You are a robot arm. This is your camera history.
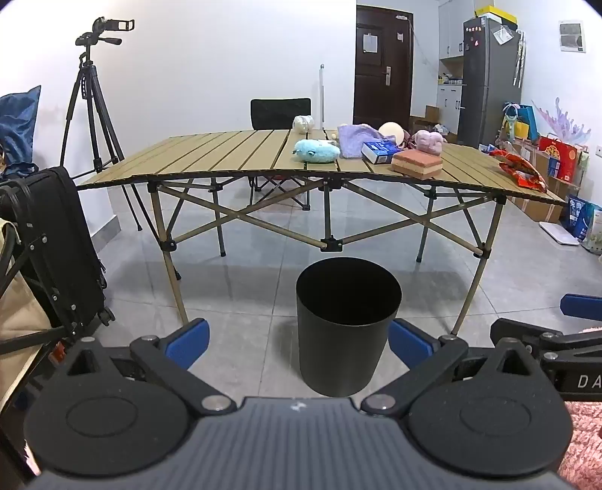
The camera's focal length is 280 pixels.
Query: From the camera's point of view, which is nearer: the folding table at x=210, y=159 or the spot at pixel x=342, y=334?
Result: the spot at pixel x=342, y=334
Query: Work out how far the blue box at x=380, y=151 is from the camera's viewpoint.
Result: 52.3 centimetres
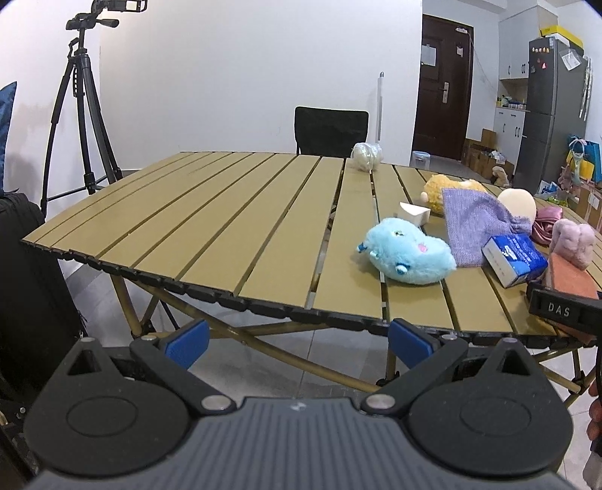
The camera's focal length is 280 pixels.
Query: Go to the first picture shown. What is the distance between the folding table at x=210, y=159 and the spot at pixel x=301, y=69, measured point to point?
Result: 167.5 centimetres
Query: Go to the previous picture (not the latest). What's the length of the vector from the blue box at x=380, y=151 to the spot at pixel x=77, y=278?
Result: 87.6 centimetres
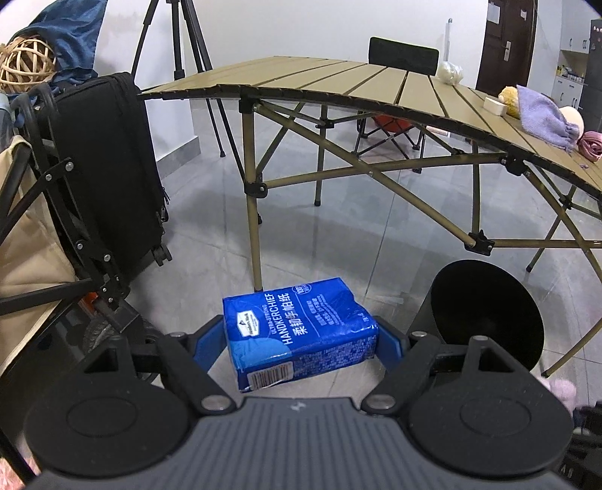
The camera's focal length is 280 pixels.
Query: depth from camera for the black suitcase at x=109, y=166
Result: 48.9 centimetres
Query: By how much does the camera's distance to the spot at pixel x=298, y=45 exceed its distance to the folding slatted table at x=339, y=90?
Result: 134.5 centimetres
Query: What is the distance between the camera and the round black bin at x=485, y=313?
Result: 44.4 centimetres
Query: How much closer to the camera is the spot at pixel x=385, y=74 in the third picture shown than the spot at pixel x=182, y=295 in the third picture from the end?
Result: 45.0 centimetres
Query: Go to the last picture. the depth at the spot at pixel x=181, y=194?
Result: 104.2 centimetres
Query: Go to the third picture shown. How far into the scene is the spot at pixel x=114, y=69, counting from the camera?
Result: 67.3 centimetres
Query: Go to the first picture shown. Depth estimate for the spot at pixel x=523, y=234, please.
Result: 137.1 centimetres
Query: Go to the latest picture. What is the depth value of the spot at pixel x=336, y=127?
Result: 159.8 centimetres
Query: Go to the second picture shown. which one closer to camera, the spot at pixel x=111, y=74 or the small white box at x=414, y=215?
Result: the small white box at x=414, y=215
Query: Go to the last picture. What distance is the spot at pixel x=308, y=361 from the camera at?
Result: 12.0 centimetres
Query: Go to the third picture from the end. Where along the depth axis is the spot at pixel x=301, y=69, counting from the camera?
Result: 177.7 centimetres
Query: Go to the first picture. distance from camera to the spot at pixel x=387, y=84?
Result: 367.0 centimetres
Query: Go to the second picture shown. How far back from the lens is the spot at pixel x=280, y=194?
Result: 42.6 centimetres
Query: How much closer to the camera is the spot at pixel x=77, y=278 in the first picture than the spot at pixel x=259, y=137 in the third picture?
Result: 83.1 centimetres
